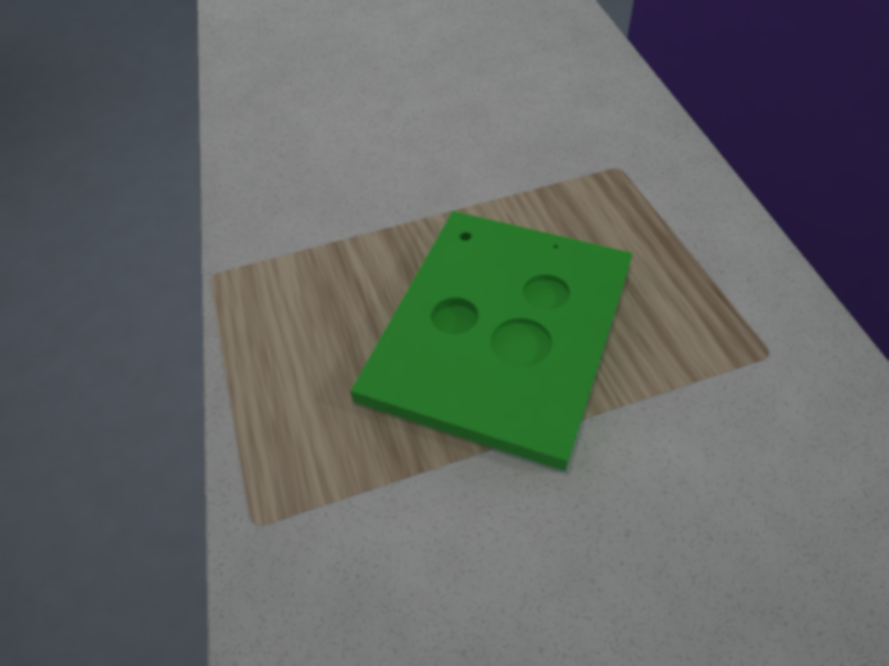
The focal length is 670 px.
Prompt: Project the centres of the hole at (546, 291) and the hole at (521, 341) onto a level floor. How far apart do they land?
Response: 0.058 m

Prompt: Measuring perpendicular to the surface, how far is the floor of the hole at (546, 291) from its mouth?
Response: 0.007 m

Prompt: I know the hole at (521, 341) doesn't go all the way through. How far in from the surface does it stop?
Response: 0.006 m

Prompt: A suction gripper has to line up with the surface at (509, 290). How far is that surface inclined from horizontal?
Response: 0°

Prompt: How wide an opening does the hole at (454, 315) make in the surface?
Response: 0.040 m

